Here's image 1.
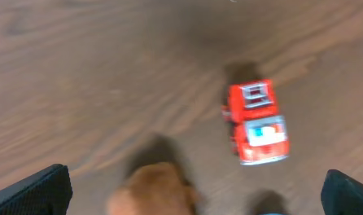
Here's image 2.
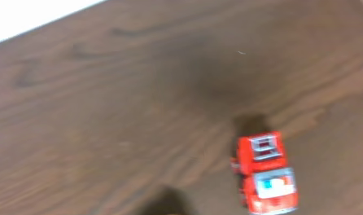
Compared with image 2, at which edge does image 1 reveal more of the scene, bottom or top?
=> Bottom.
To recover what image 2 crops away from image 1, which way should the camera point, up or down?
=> Down.
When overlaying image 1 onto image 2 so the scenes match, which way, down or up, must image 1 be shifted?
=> Down.
